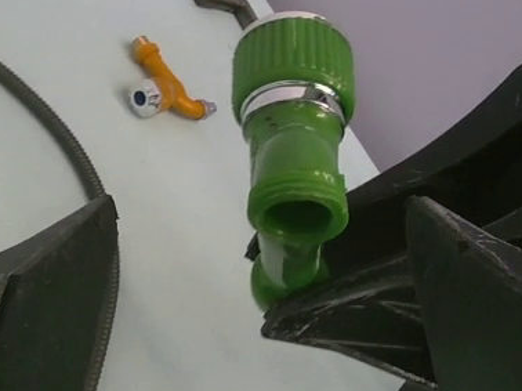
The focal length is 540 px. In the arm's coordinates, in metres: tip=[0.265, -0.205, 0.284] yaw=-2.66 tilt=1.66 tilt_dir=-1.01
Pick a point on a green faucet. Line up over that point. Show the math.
Green faucet: at (289, 126)
Spot straight below the gripper: (259, 209)
Offset right in the image ≈ -0.007 m, after correcting for the viewing angle (in raw pixels, the point is right of the landing spot)
Offset up in the image ≈ 0.010 m
Image right, in the arm's axes = (cos(yaw), sin(yaw)) = (cos(-2.66), sin(-2.66)) = (-0.886, -0.463)
Image up, in the arm's axes = (-sin(yaw), cos(yaw)) = (0.463, -0.886)
Move = offset right · image right + offset up · image up = -0.007 · (-0.886, -0.463) + 0.010 · (0.463, -0.886) = (0.011, -0.006) m
New position = tip + move = (0.265, -0.205) + (0.011, -0.006) = (0.276, -0.211) m
Distance to move = √(0.011² + (-0.006)²) = 0.013 m
Already lined up (within 0.02 m)? 0.013 < 0.02, so yes
